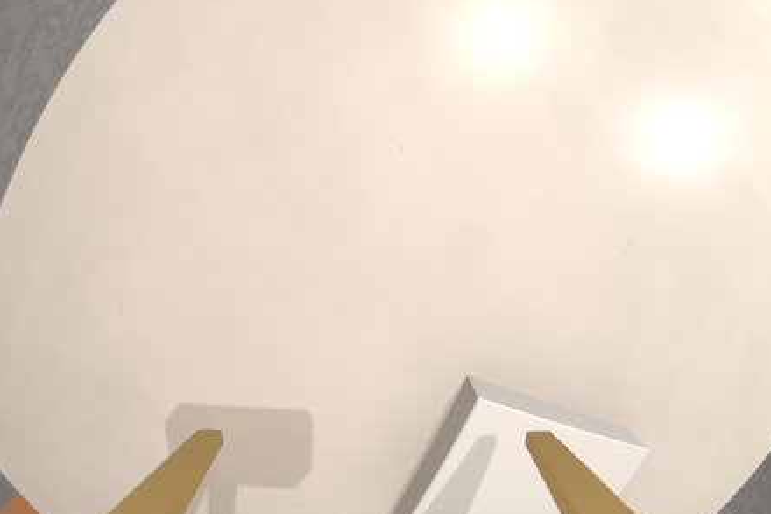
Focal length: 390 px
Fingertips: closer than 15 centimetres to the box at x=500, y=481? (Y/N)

Y

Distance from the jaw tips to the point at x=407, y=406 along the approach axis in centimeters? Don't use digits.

five centimetres

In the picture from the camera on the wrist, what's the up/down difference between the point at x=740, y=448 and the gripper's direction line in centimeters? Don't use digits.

seven centimetres down

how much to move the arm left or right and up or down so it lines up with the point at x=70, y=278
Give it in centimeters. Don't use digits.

seventeen centimetres left, five centimetres up

